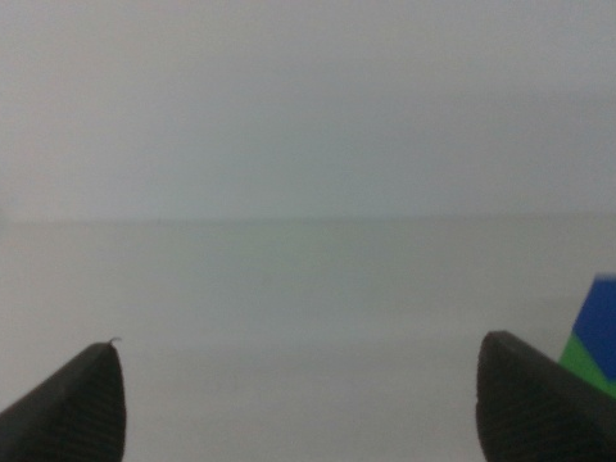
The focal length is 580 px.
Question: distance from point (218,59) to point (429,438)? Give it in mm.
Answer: 398mm or so.

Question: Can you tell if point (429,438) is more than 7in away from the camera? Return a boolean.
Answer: True

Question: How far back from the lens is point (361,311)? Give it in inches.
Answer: Point (361,311) sits about 23.2in away.

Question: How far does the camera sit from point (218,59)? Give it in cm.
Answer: 57.8cm or so.

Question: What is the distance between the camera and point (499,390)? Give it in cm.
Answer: 10.9cm or so.

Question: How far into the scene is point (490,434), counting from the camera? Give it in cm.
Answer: I'd estimate 11.5cm.

